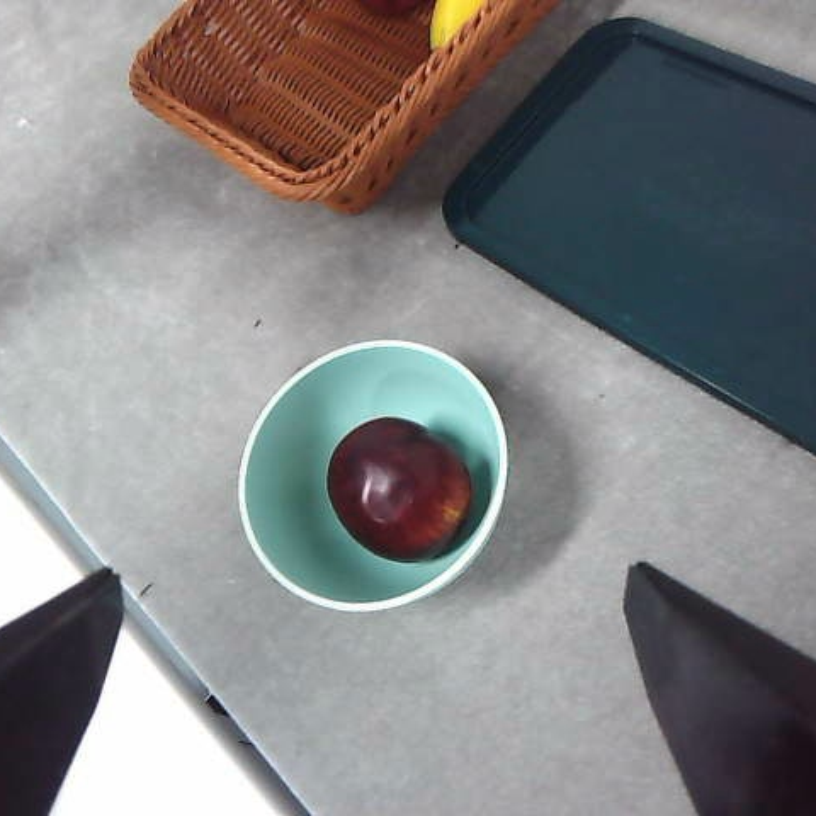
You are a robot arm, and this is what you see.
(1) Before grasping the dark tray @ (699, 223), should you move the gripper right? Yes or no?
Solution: Yes
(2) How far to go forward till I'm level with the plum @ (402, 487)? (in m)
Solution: 0.18
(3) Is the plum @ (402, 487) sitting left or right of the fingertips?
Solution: right
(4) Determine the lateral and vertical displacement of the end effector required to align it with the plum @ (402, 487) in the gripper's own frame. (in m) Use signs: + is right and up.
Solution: 0.01, -0.07
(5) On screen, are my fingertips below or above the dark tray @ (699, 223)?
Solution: Below
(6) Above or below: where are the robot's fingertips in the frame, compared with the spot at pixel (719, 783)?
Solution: Above
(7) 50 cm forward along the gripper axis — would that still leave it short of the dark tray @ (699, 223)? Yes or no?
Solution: No
